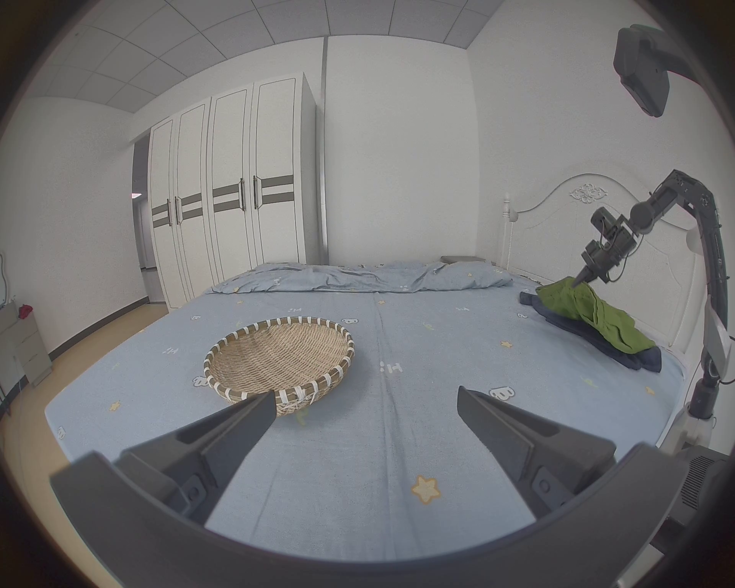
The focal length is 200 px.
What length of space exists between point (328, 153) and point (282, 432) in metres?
2.05

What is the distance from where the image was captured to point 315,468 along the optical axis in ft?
0.65

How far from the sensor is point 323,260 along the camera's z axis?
1893 mm

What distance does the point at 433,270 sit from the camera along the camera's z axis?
1.00 meters

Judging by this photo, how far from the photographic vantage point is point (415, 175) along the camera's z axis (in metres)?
1.70

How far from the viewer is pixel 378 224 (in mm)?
1839

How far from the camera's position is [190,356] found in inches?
15.86

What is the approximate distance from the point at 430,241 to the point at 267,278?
5.097 feet

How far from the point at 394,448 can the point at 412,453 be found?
0.03 metres

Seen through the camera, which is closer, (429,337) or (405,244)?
(429,337)

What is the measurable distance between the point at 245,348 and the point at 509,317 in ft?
2.62

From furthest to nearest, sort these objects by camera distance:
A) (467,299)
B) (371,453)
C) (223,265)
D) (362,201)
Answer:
(362,201)
(223,265)
(467,299)
(371,453)

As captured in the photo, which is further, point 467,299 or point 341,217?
point 341,217

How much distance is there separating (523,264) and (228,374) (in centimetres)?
165.4

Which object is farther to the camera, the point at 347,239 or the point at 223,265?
the point at 347,239

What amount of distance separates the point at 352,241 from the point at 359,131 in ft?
3.55

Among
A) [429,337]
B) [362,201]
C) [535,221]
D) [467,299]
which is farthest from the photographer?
[362,201]

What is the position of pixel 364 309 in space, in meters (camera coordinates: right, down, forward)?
(-0.010, 0.054, 0.694)

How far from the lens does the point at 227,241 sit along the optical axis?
131.3 centimetres

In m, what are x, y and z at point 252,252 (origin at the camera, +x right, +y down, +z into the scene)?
(-0.864, -0.318, 1.358)

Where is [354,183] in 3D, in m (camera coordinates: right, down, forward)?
(-0.121, -1.040, 1.707)

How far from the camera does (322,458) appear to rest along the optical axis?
0.21 m

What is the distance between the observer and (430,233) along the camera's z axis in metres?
1.88
